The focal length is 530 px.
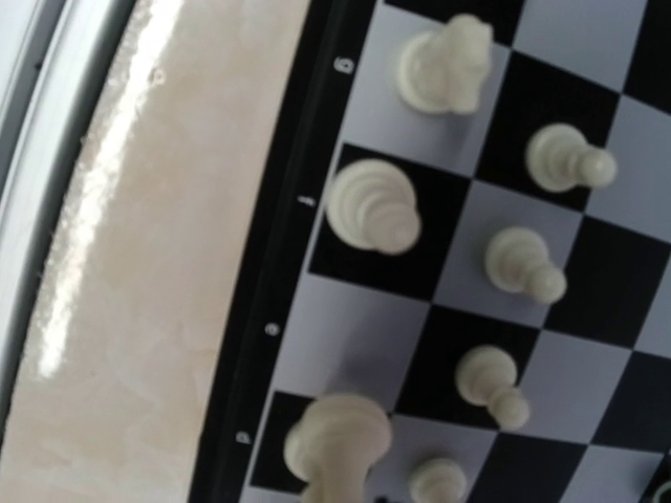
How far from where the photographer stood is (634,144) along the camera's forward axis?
123 mm

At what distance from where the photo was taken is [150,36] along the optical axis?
0.122 m

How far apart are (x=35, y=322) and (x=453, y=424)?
0.119m

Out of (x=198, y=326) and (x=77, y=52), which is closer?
(x=77, y=52)

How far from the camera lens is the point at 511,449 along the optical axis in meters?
0.142

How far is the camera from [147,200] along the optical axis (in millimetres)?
133

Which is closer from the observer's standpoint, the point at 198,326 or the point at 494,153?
the point at 494,153

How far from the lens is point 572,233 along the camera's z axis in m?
0.127

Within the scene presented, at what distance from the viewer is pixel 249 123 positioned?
130 mm

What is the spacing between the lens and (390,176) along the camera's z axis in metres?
0.112

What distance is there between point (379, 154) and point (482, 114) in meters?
0.026

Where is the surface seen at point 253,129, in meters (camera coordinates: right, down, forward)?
(-0.019, -0.030, 0.130)

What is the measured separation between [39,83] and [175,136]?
0.039 m

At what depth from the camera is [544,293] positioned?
0.106 m

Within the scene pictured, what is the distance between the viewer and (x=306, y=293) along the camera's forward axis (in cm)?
12.5

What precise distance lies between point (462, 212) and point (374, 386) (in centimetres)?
4.9

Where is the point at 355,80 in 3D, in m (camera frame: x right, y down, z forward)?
(0.006, -0.038, 0.114)

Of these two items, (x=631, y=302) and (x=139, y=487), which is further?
(x=139, y=487)

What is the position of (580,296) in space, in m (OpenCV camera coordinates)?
(0.065, 0.012, 0.132)

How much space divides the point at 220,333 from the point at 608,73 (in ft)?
0.395

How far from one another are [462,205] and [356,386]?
0.169ft
